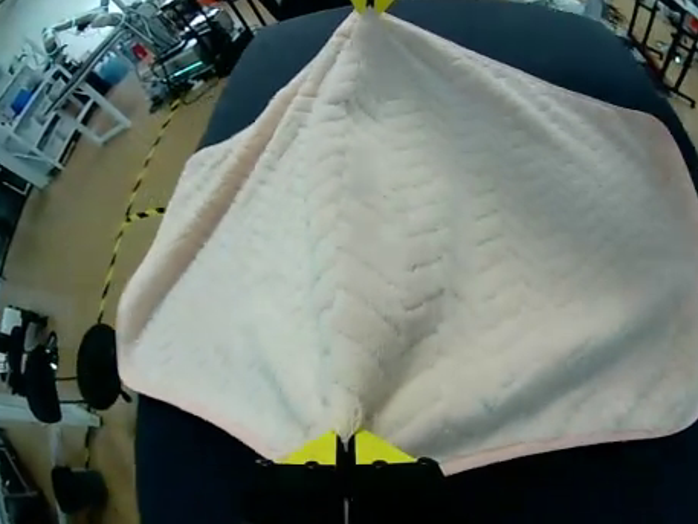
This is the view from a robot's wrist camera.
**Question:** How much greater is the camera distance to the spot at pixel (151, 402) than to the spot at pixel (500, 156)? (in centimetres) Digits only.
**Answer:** 6.8

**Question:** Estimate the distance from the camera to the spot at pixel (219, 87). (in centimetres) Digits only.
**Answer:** 173.3

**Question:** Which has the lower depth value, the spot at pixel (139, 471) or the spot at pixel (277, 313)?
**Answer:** spot at pixel (277, 313)

